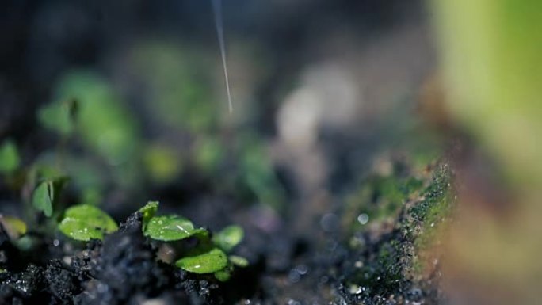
Q: Work out how far the sprout at [86, 223] is from the camera's viewpoint. Give it in mm. Use a full sentence.
A: The distance between the lens and the sprout at [86, 223] is 134mm.
Q: Which one is deeper in the image, the blurred green leaf at [98, 116] or the small green leaf at [171, 228]? Use a full sentence.
A: Between the small green leaf at [171, 228] and the blurred green leaf at [98, 116], the greater distance from the camera belongs to the blurred green leaf.
Q: Please report the distance between the lens and the spot at pixel [433, 197]. Give it in mm. Use a full sentence.
A: The spot at pixel [433, 197] appears at a camera distance of 132mm.
Q: I need to know which is nearer the camera, the spot at pixel [162, 116] or the spot at pixel [536, 51]. Use a full sentence.
A: Looking at the spot at pixel [162, 116] and the spot at pixel [536, 51], what sits nearer the lens is the spot at pixel [536, 51].
Q: More than 300mm between the camera and the spot at pixel [132, 47]?
A: No
